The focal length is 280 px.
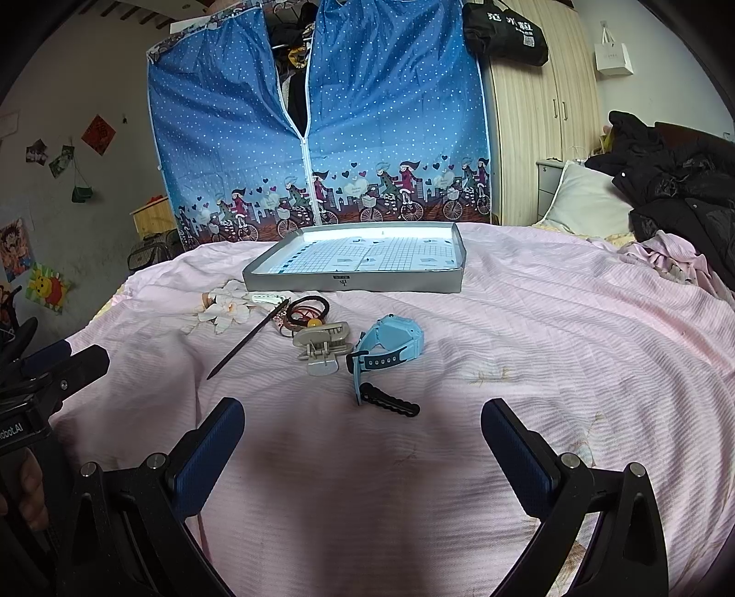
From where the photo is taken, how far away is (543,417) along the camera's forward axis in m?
0.18

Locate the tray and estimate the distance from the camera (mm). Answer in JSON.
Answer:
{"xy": [359, 283], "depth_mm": 387}

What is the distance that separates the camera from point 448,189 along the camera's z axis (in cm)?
105.9

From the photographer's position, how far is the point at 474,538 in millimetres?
119

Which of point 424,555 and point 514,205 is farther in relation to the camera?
point 514,205

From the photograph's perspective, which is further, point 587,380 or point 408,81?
point 408,81

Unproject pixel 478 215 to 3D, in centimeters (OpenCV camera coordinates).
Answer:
(52.8, -48.0, 115.3)

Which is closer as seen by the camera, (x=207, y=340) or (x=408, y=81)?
(x=207, y=340)

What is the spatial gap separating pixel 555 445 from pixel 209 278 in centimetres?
58.6

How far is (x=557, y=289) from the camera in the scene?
0.32 m

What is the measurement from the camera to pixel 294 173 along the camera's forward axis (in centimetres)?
102.6

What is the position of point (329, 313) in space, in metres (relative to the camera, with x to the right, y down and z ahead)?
(-0.043, -0.008, 0.365)

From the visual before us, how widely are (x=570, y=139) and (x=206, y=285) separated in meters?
1.60

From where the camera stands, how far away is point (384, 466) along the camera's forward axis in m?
0.17

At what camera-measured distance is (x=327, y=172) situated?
3.352 feet

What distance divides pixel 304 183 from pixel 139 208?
1.17m

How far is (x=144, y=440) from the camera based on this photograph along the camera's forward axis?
0.18 meters

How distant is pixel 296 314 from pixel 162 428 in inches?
9.06
